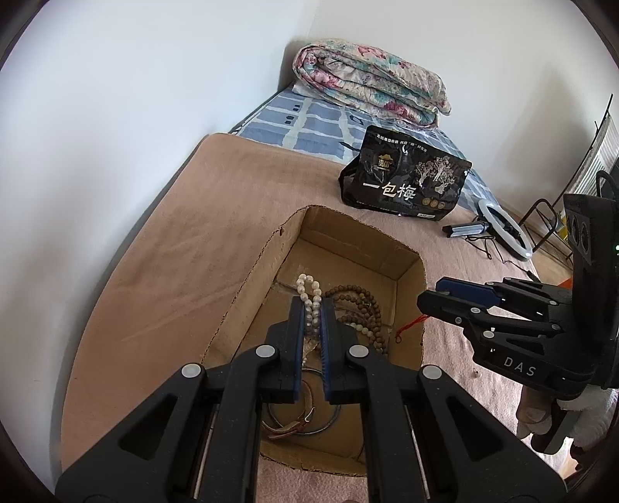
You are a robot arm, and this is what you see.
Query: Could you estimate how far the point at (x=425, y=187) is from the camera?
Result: 398 mm.
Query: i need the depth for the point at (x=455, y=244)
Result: 432 mm.
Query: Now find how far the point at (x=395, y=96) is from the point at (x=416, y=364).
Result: 1064 mm.
